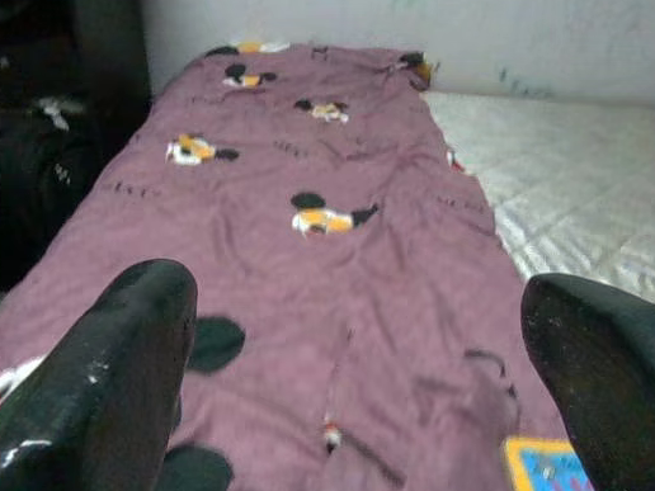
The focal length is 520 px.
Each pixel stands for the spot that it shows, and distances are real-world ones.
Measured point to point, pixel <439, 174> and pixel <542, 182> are 20.6 cm apart.
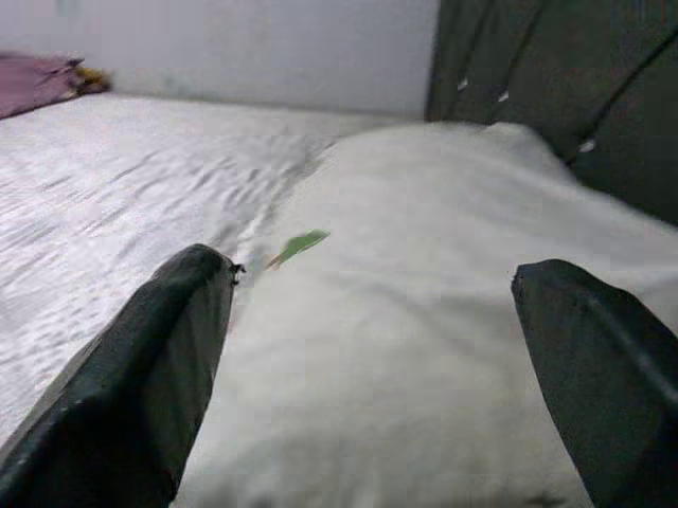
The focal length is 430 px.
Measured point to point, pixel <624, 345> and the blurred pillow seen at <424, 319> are 15.2 cm apart.
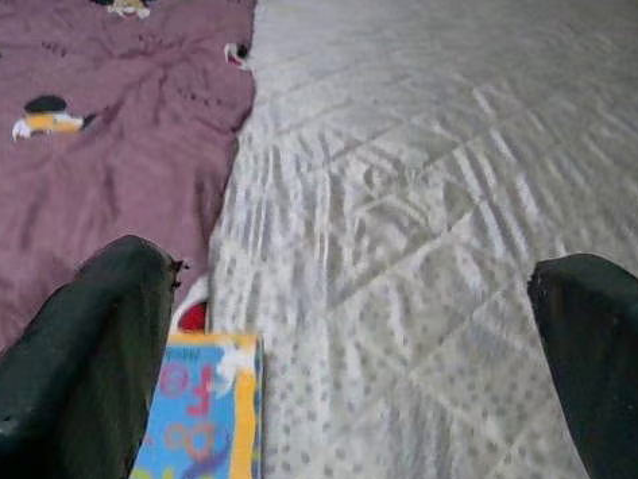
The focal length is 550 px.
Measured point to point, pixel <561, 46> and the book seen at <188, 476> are 104.4 cm apart.
